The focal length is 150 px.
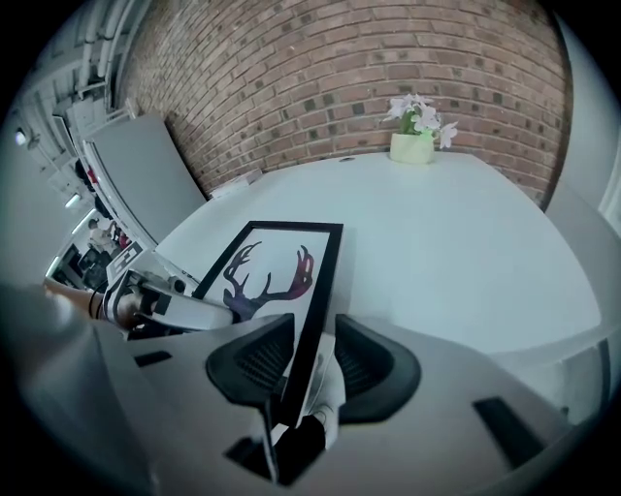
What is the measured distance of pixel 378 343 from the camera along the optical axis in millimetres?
65

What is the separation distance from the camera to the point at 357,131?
463 millimetres

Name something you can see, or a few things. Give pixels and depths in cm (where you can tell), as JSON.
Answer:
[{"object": "brick wall", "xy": [340, 69]}, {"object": "potted plant", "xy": [415, 137], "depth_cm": 27.2}]

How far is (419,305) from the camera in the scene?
10.8 cm

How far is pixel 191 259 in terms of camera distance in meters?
0.28

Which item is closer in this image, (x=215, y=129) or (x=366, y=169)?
(x=366, y=169)

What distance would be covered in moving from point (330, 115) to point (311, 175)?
282mm

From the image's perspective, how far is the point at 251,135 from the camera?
23.36 inches

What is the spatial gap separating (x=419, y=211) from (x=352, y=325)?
0.650 ft

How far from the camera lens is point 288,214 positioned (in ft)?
0.95

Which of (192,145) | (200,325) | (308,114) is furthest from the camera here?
(192,145)

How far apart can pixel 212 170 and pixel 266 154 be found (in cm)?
51.1

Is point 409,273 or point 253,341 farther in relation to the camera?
point 409,273

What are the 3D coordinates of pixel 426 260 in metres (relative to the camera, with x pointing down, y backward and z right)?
(0.017, -0.136, 0.121)

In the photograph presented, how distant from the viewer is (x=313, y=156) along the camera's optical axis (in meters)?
0.59

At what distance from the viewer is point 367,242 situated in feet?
0.59

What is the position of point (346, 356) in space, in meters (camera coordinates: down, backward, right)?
(0.082, -0.090, 0.024)

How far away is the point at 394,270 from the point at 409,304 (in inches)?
1.53
